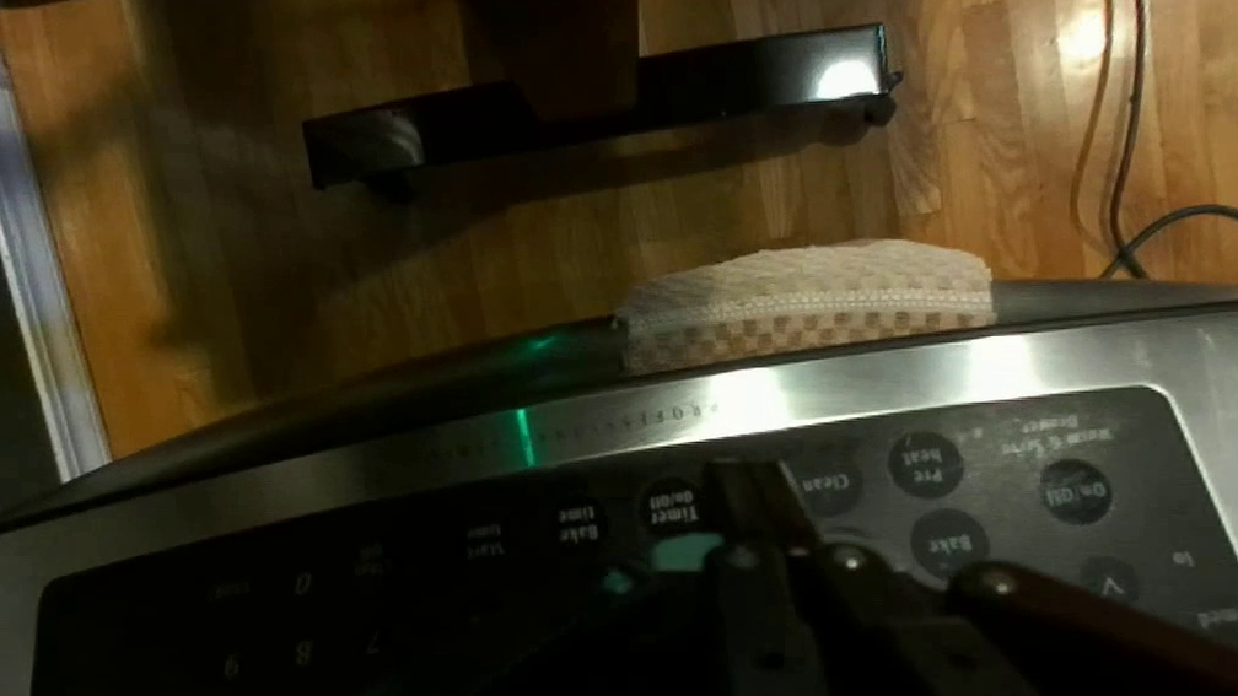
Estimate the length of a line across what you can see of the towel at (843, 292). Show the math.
Physical span ≈ 15.8 cm
Edge pixels: (620, 325), (991, 271)
Apparent span = √((991 - 620)² + (325 - 271)²) = 375 px
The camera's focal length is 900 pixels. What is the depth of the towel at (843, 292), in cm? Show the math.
Distance from the camera = focal length × physical span / apparent span = 900 × 15.8 / 375 = 37.9 cm
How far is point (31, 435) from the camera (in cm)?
106.1
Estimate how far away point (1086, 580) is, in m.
0.219
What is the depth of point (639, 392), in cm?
25.4
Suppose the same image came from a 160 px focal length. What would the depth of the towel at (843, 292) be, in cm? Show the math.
Distance from the camera = focal length × physical span / apparent span = 160 × 15.8 / 375 = 6.7 cm
